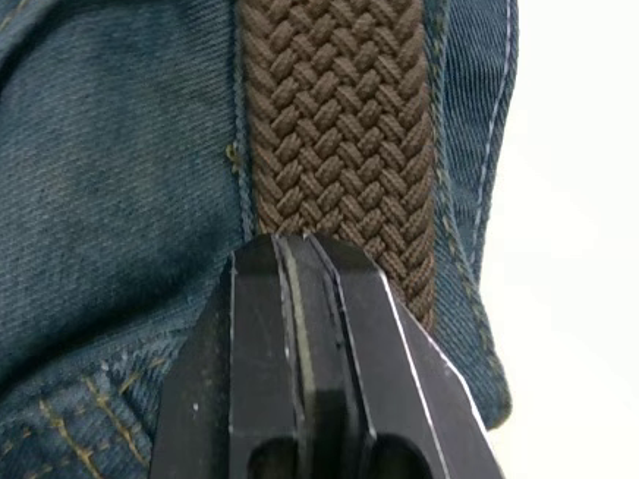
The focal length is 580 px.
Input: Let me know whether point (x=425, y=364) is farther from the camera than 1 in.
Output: Yes
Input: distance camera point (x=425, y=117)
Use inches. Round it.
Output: Approximately 4 in
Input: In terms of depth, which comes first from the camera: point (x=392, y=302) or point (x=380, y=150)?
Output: Point (x=392, y=302)
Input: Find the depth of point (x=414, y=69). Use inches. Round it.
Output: Approximately 4 in
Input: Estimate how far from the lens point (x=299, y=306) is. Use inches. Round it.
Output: Approximately 3 in
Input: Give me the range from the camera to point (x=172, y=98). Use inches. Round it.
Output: Approximately 4 in
